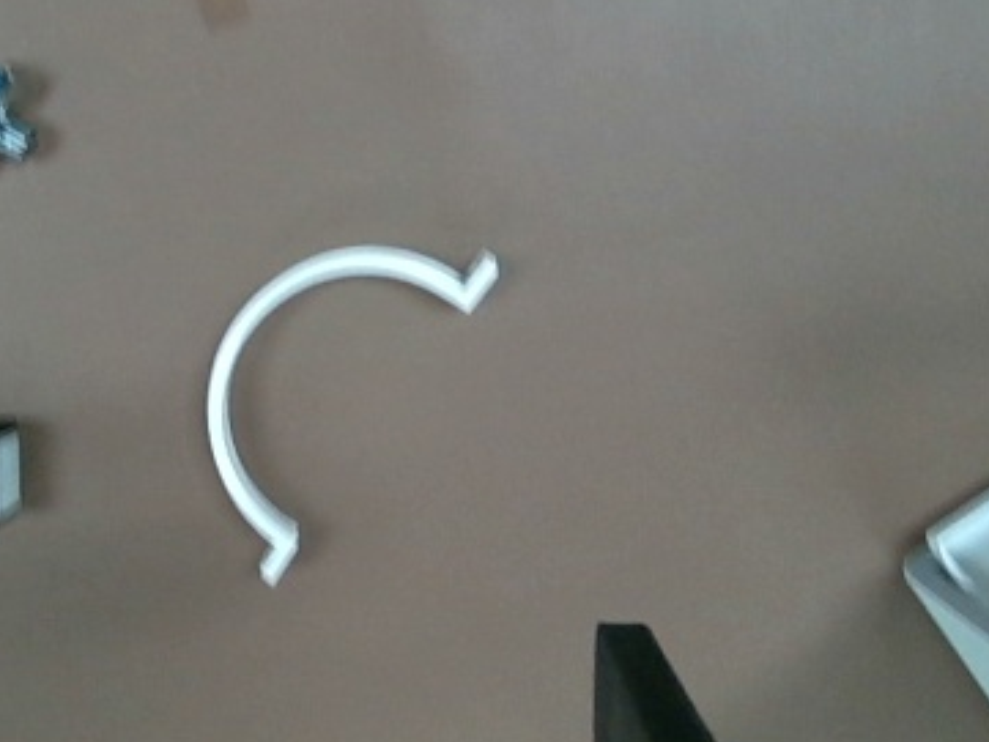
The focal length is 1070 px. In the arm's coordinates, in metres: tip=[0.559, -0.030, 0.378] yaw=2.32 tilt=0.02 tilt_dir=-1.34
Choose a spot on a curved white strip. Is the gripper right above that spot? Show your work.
Curved white strip: at (464, 291)
Where the gripper would land: (349, 313)
Error right in the image ≈ 0.058 m
Error up in the image ≈ 0.011 m
Image right, in the arm's axes = (cos(yaw), sin(yaw)) = (cos(2.32), sin(2.32)) = (-0.681, 0.732)
Image up, in the arm's axes = (-sin(yaw), cos(yaw)) = (-0.732, -0.681)
Move = error right * image right + error up * image up = 0.058 * (-0.681, 0.732) + 0.011 * (-0.732, -0.681) = (-0.048, 0.035) m
New position = tip + move = (0.559, -0.030) + (-0.048, 0.035) = (0.511, 0.005) m
Distance to move = sqrt((-0.048)^2 + 0.035^2) = 0.059 m
Lined up (within 0.02 m)? 0.059 >= 0.02, so no
